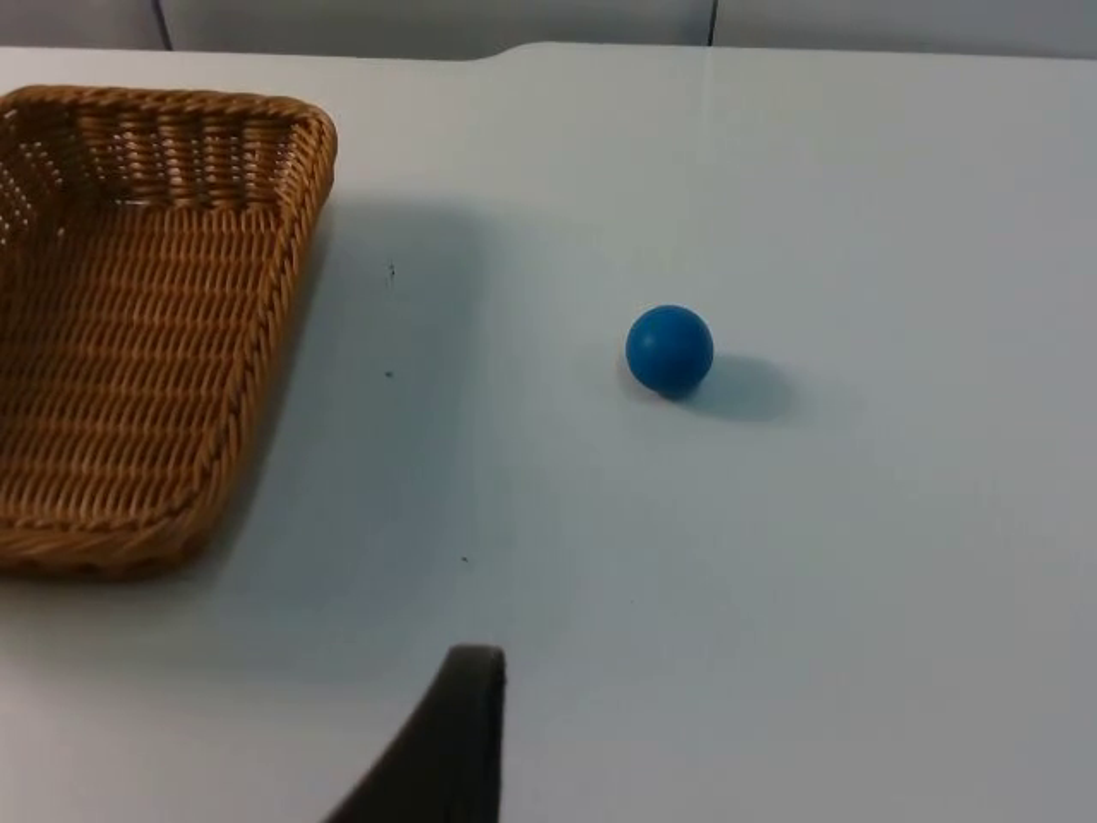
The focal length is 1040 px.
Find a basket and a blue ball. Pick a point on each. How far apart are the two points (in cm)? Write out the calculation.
Basket: at (161, 210), depth ~ 57.7 cm
Blue ball: at (669, 347), depth ~ 48.1 cm
Gap in the image plane ~ 28.0 cm
Depth gap = 57.7 - 48.1 = 9.6 cm
Distance = sqrt(gap in the image plane**2 + depth gap**2) = sqrt(28.0**2 + 9.6**2) = 29.6 cm
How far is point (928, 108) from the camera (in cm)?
65.3
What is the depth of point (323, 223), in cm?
57.9
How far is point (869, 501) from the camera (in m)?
0.47
